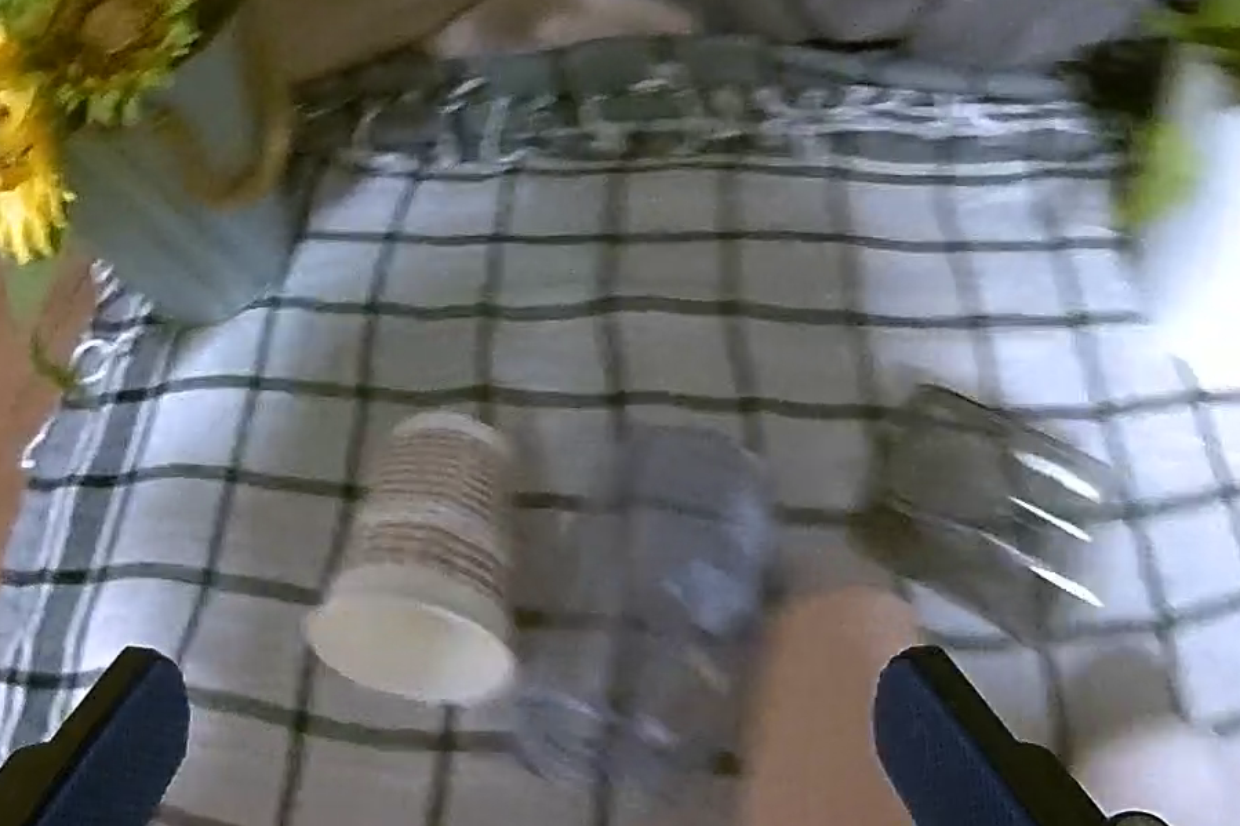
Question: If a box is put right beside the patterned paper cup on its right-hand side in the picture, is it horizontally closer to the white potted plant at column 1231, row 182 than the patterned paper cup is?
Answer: yes

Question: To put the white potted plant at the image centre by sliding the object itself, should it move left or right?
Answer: left

